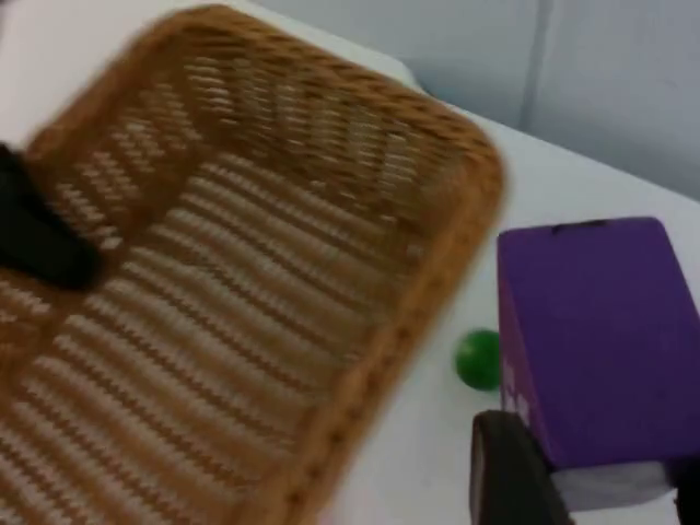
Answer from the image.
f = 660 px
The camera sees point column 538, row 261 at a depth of 118 mm.
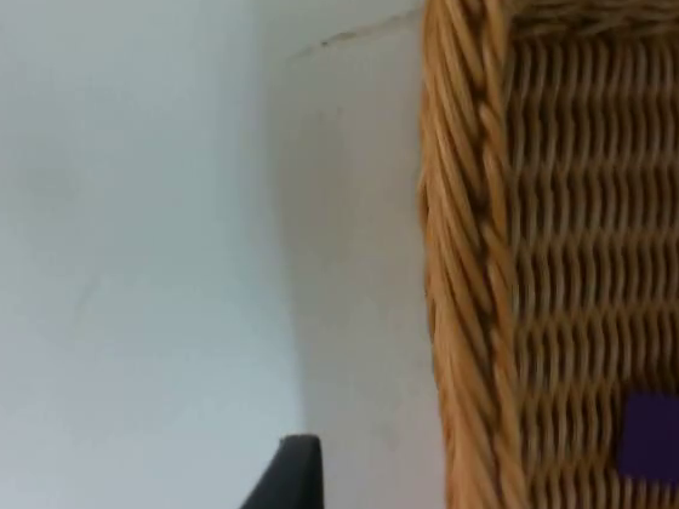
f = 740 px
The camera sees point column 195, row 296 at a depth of 207 mm.
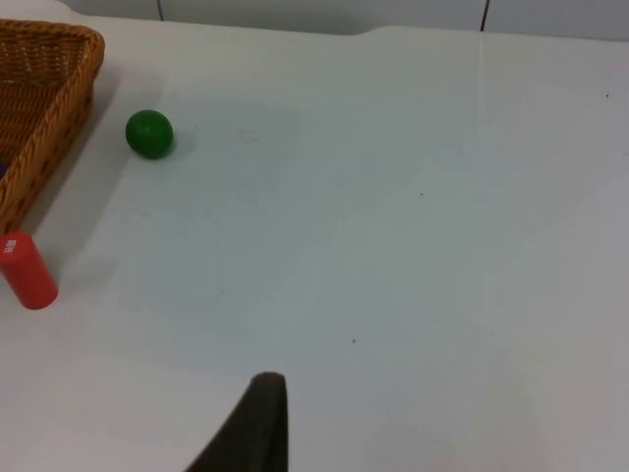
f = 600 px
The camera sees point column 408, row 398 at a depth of 418 mm.
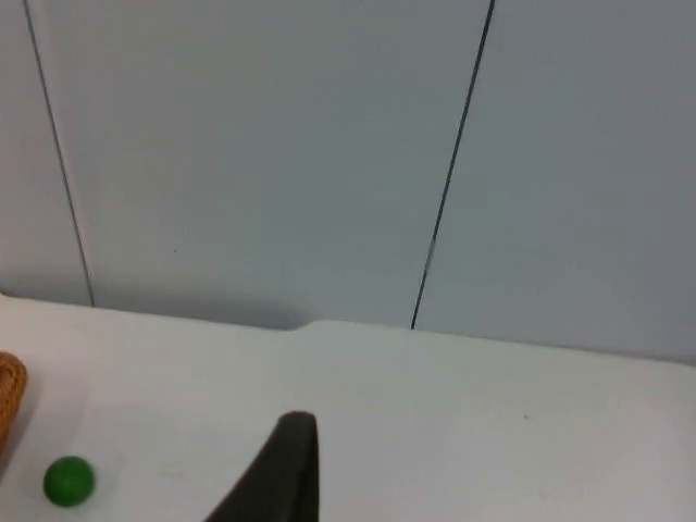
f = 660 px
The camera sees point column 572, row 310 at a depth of 788 mm.
